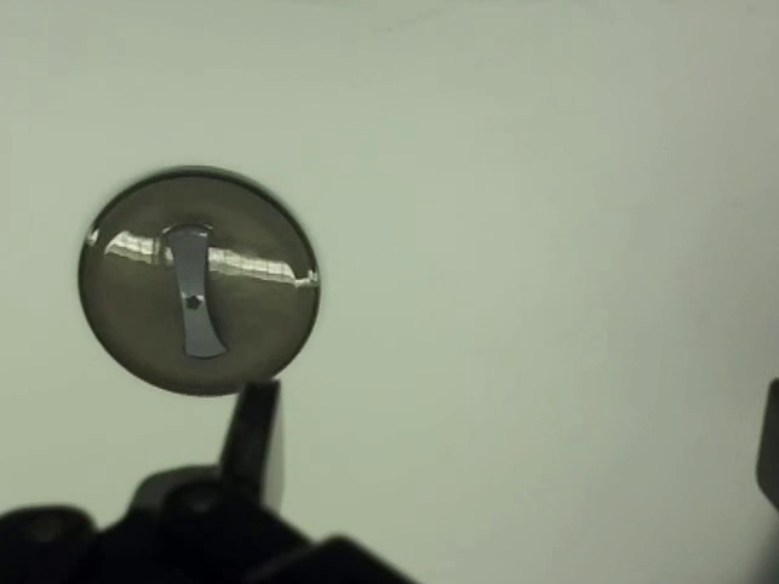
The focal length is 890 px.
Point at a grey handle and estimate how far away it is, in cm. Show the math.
Pixel: (185, 236)
Edge pixels: (186, 226), (205, 358)
Size in pixels = √((205 − 186)² + (358 − 226)²) = 133 px
Real size ≈ 6.5 cm
Distance from the camera = focal length × real size / size in pixels = 890 × 6.5 / 133 = 43.5 cm
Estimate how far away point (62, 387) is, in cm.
44.0
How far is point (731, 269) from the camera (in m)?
0.411
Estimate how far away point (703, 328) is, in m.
0.424
